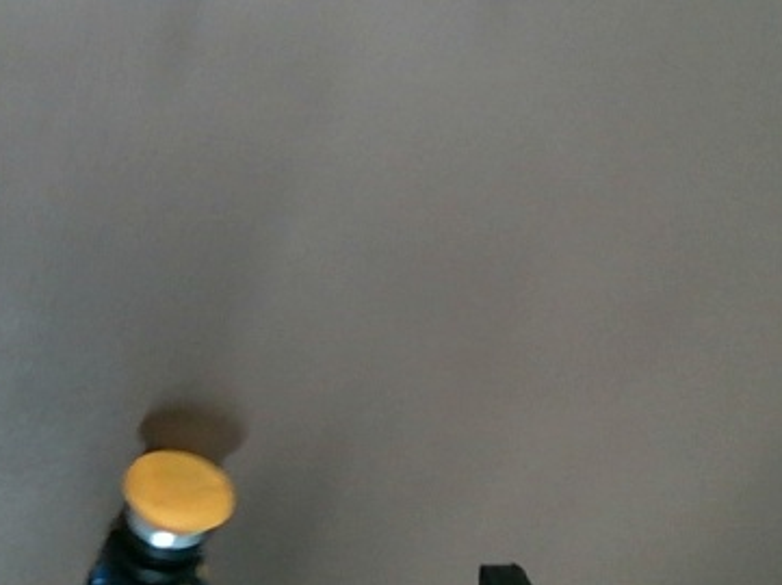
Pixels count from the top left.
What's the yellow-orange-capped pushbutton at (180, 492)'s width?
3.7cm.
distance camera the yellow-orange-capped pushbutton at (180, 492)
28.6cm.
